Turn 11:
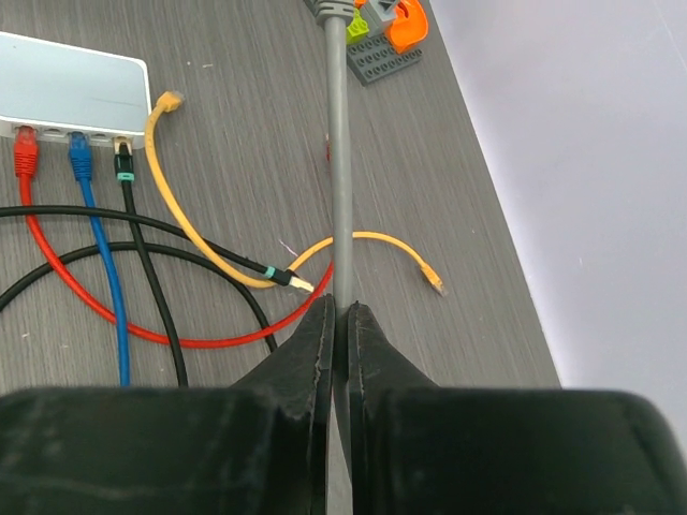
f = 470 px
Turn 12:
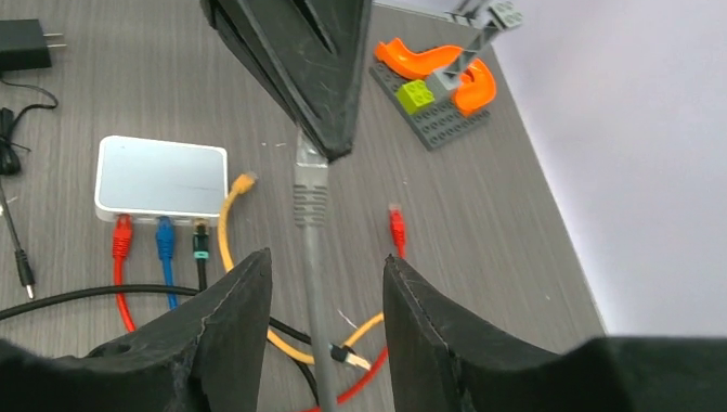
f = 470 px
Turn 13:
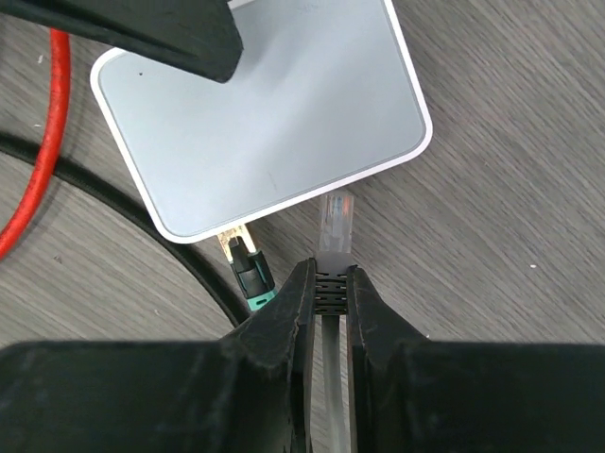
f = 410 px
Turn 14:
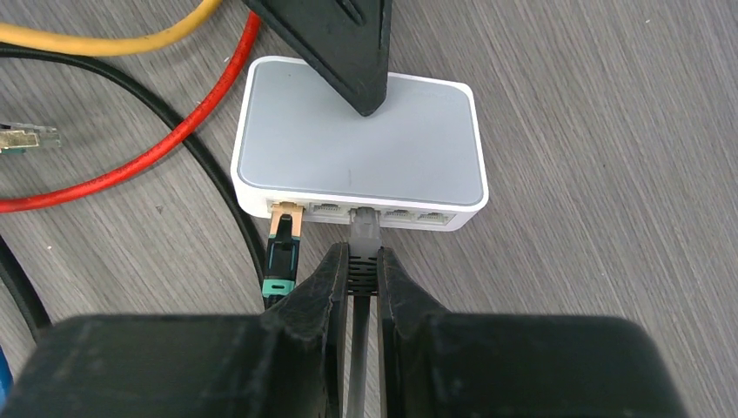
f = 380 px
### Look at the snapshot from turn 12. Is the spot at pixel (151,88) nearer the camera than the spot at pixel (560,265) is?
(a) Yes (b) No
a

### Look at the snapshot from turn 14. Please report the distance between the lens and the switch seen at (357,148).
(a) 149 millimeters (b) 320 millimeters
a

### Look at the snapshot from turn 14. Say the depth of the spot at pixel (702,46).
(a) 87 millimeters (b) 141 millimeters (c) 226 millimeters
c

